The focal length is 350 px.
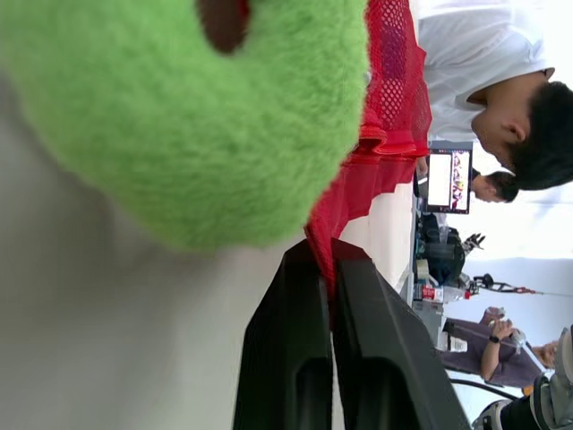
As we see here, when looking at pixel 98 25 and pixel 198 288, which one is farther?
pixel 198 288

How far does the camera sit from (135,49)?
5.9cm

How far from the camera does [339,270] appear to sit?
6.9 centimetres

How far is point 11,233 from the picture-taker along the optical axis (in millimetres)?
62

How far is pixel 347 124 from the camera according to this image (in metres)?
0.066

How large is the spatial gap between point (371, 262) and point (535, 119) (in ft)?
3.079

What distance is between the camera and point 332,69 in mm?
61

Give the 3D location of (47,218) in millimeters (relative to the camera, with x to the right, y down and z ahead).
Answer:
(-46, 0, 66)

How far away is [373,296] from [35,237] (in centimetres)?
6.4

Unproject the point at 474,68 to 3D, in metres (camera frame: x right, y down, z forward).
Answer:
(0.442, -0.360, 0.834)

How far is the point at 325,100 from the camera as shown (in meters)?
0.061

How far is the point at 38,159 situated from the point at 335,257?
6.1cm

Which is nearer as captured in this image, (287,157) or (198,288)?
(287,157)

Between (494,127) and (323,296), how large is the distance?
3.176ft

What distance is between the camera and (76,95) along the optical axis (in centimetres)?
6.0

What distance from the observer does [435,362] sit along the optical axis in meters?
0.060

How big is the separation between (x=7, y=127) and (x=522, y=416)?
0.429 metres

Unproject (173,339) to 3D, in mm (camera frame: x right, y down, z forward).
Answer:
(-31, 32, 93)

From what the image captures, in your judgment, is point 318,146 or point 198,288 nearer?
point 318,146

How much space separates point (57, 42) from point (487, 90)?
39.45 inches

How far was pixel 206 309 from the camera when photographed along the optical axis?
103mm
